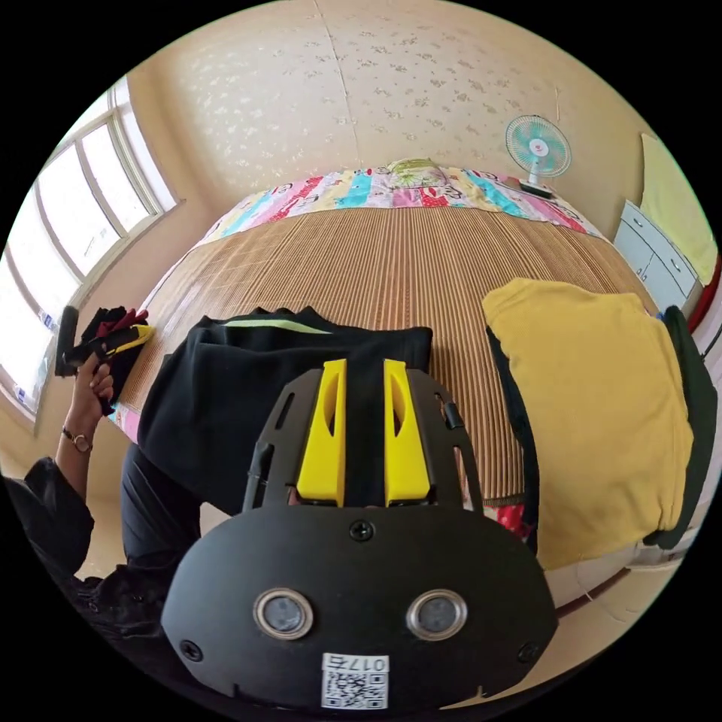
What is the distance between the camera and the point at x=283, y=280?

60.4 centimetres.

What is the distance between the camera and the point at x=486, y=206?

74.6 centimetres.

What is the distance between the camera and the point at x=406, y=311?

47.1 centimetres.

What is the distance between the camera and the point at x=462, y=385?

36.3 centimetres.

